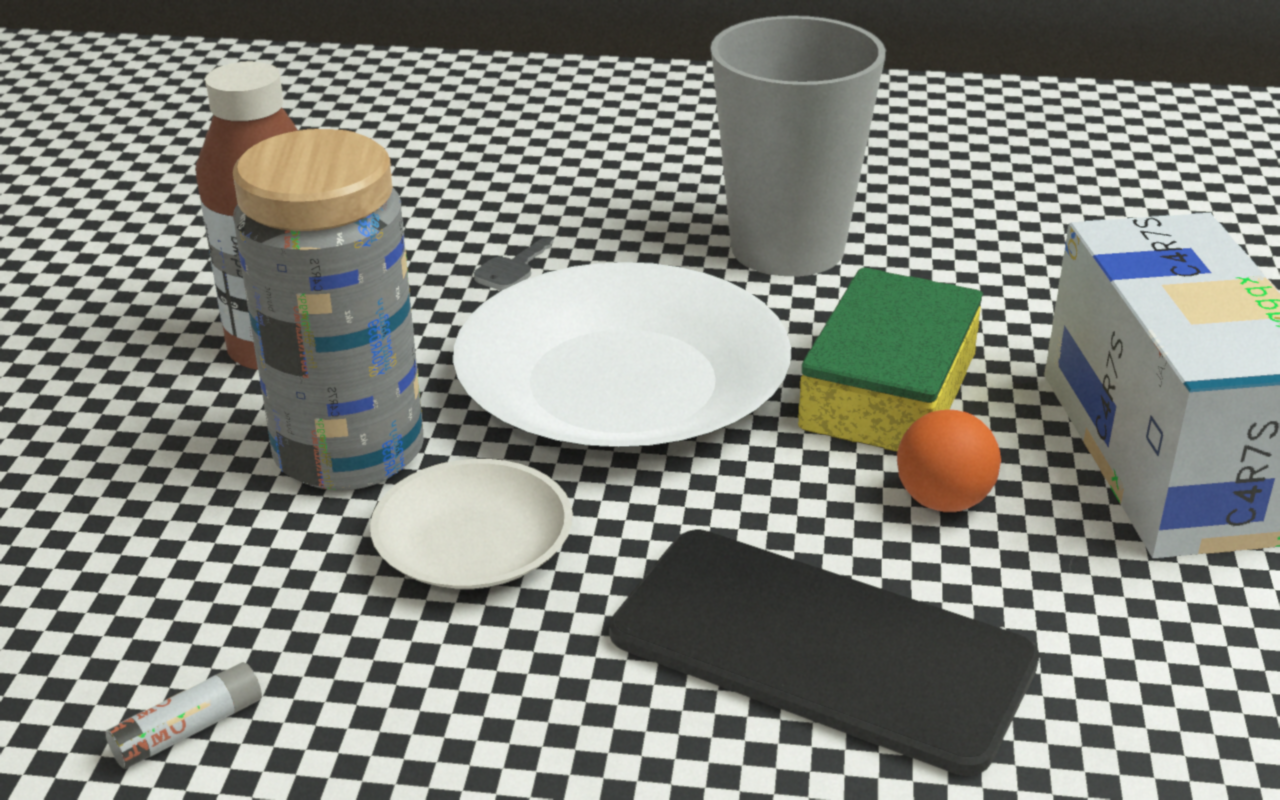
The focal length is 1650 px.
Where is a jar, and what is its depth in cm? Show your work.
Position in the image: (329, 306)
Edges: (304, 130), (362, 487)
Span in pixels = √((362 − 304)² + (487 − 130)²) = 362 px
Physical span ≈ 14.1 cm
Depth = focal length × physical span ÷ span in pixels = 1650 × 14.1 ÷ 362 = 64.3 cm
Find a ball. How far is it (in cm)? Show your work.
Position in the image: (948, 460)
Edges: (903, 482), (994, 437)
Span in pixels = √((994 − 903)² + (482 − 437)²) = 102 px
Physical span ≈ 3.8 cm
Depth = focal length × physical span ÷ span in pixels = 1650 × 3.8 ÷ 102 = 61.5 cm
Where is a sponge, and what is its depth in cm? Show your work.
Position in the image: (888, 357)
Edges: (814, 343), (964, 376)
Span in pixels = √((964 − 814)² + (376 − 343)²) = 154 px
Physical span ≈ 6.7 cm
Depth = focal length × physical span ÷ span in pixels = 1650 × 6.7 ÷ 154 = 71.8 cm
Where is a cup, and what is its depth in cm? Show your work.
Position in the image: (793, 136)
Edges: (794, 16), (820, 271)
Span in pixels = √((820 − 794)² + (271 − 16)²) = 256 px
Physical span ≈ 12.4 cm
Depth = focal length × physical span ÷ span in pixels = 1650 × 12.4 ÷ 256 = 79.9 cm
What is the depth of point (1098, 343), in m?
0.661
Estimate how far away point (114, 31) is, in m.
1.124
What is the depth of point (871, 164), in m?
0.898
